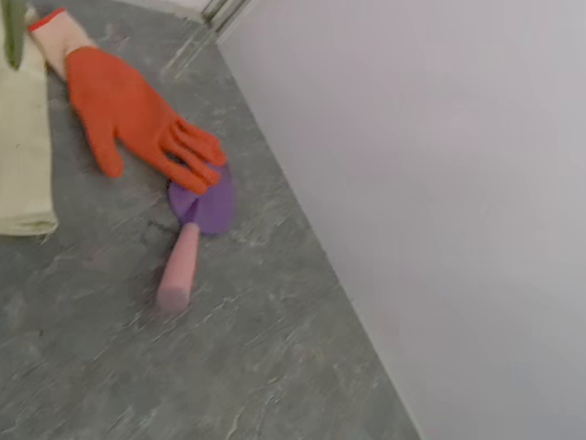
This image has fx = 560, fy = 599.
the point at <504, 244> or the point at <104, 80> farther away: The point at <504, 244>.
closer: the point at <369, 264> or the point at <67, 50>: The point at <67, 50>.
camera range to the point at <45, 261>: 439mm.
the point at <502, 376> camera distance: 651mm.
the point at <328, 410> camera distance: 568mm.
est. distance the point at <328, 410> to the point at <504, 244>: 267mm.
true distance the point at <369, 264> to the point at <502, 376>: 205mm.
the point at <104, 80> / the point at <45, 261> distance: 192mm.
